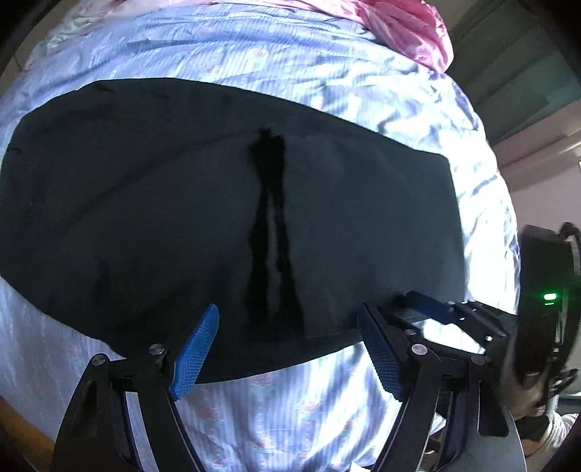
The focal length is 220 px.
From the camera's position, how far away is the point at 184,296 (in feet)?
0.48

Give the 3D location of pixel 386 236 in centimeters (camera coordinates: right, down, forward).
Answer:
(10.3, -1.0, 21.4)

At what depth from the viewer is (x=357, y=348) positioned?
0.633 feet

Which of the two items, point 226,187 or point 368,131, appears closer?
point 226,187

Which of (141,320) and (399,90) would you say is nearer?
(141,320)

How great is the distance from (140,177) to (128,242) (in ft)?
0.19

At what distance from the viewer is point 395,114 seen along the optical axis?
26.2 cm

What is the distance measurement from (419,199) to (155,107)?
12.51 inches

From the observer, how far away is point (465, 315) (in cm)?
13.0

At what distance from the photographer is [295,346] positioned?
0.533 ft

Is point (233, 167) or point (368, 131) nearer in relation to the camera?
point (233, 167)

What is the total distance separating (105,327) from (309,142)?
0.25 m

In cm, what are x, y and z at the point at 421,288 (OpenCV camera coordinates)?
(15.2, 4.8, 21.7)

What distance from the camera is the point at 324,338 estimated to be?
171mm

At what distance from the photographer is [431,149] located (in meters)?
0.27

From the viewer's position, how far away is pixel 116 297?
0.13 metres

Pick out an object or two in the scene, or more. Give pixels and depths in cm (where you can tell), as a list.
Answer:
- bed (326, 65): 24.8 cm
- pink quilt (406, 25)
- black pants (181, 217): 15.9 cm

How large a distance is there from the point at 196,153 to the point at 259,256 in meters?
0.11
